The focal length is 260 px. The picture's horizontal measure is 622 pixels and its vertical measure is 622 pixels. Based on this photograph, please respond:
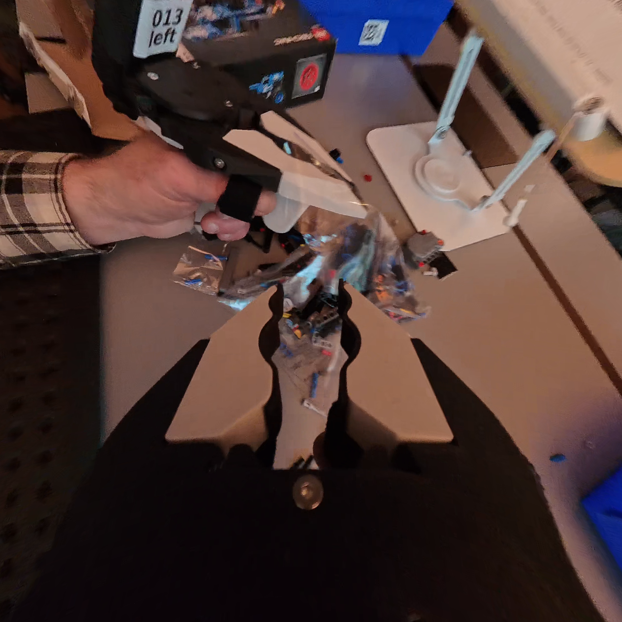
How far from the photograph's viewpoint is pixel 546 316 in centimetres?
35.7

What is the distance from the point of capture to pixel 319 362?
0.904 ft

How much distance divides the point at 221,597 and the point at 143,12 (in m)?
0.226

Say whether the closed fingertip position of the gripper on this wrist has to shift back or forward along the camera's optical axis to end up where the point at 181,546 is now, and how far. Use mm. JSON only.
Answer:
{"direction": "back", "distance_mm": 110}

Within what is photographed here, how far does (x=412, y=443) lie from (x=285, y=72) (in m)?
0.446

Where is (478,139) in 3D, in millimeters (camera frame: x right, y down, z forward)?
(294, -300, 458)

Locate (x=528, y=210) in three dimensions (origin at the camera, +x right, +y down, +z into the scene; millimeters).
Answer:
(352, -163, 422)

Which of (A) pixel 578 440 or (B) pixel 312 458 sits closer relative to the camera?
(B) pixel 312 458

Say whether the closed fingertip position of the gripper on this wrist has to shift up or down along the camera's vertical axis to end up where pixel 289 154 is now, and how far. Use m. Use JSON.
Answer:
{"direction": "up", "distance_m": 0.096}

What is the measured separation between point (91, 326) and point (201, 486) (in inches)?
9.92

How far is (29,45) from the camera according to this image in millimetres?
286

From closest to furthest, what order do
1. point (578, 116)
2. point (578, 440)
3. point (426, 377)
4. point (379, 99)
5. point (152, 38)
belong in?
point (426, 377), point (152, 38), point (578, 116), point (578, 440), point (379, 99)

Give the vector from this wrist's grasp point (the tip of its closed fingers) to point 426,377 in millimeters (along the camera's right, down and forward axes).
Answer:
(34, 35, -74)

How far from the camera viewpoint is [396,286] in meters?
0.301

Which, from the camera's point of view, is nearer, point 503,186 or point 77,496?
point 77,496

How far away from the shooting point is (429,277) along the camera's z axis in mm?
340

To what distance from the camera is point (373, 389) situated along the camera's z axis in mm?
75

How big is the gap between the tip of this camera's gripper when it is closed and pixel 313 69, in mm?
381

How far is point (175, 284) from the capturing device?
0.273m

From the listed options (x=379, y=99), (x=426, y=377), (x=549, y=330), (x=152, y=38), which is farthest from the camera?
(x=379, y=99)

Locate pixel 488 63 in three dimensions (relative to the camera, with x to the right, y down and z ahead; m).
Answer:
(1.134, -1.581, 1.668)

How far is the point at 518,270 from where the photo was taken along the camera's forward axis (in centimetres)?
37.5

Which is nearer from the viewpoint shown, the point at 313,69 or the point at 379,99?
the point at 313,69

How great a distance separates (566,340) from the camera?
1.147ft

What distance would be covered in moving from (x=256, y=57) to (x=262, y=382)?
394 mm

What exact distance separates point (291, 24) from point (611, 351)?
0.613 m

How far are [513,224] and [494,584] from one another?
44.9 centimetres
